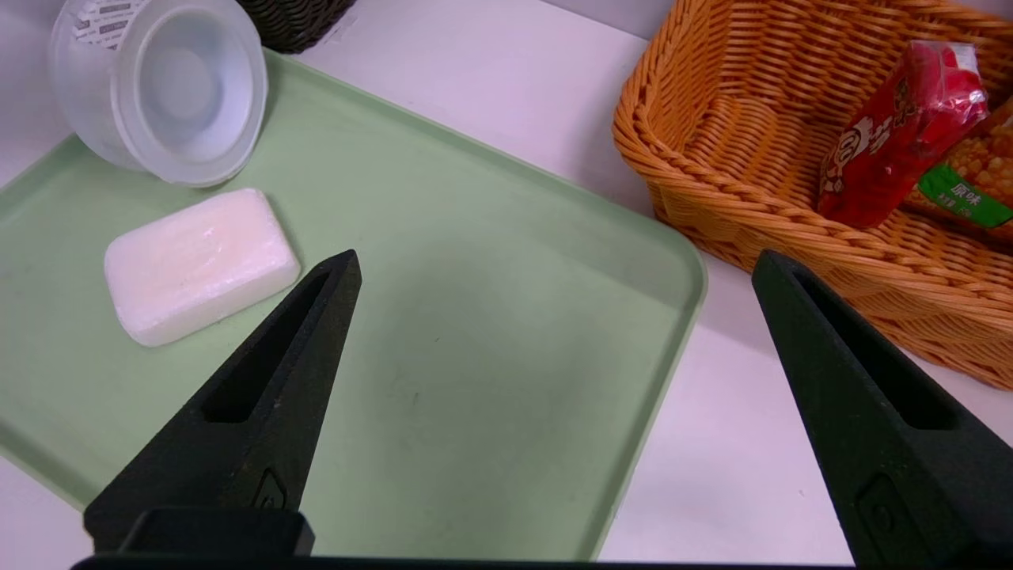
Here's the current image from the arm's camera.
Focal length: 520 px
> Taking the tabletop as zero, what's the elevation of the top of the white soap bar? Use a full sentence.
Measured up from the tabletop, the highest point of the white soap bar is at 3.1 centimetres.
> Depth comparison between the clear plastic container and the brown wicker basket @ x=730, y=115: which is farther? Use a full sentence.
Between the clear plastic container and the brown wicker basket @ x=730, y=115, the object deeper in the scene is the brown wicker basket.
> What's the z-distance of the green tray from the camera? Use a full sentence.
Looking through the camera, the green tray is about 27.8 centimetres away.
